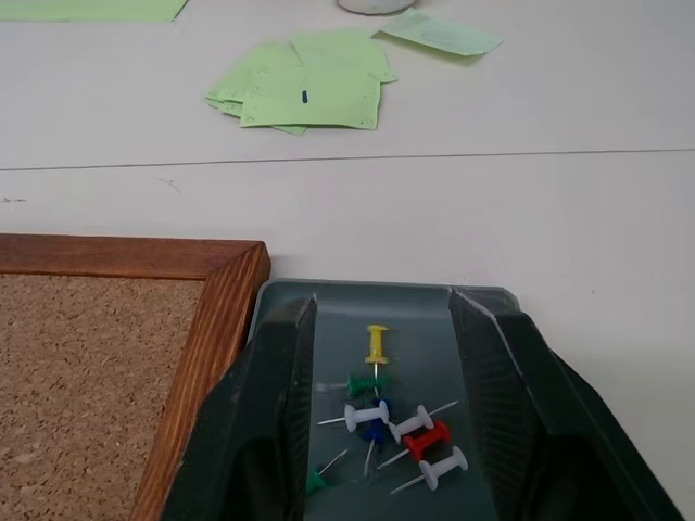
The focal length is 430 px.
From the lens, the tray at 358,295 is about 6.5 in away.
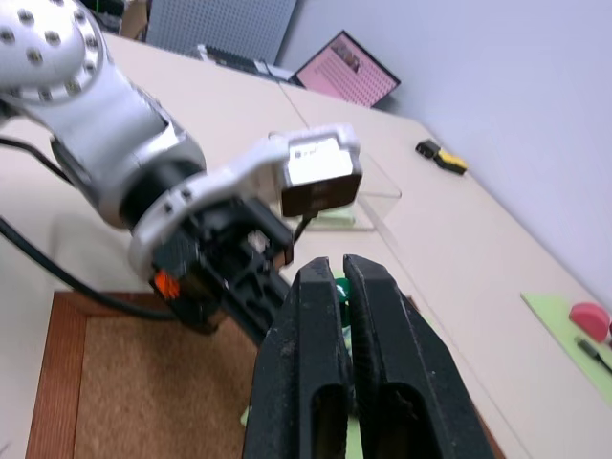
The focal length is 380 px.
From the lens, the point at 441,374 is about 2.4 in away.
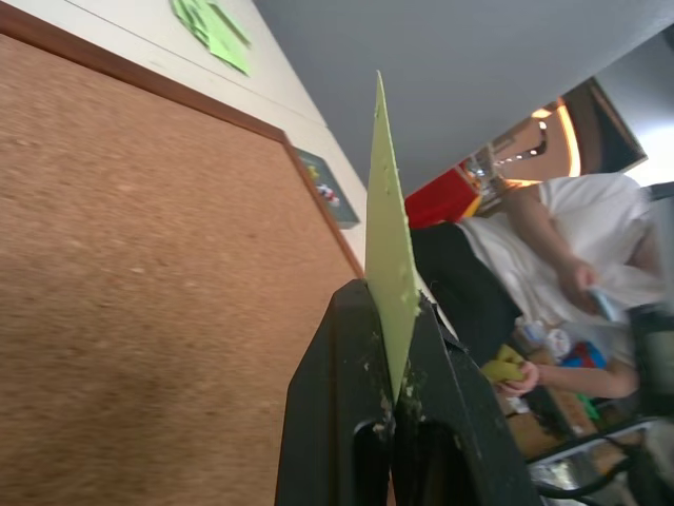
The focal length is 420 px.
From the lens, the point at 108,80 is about 8.1 in away.
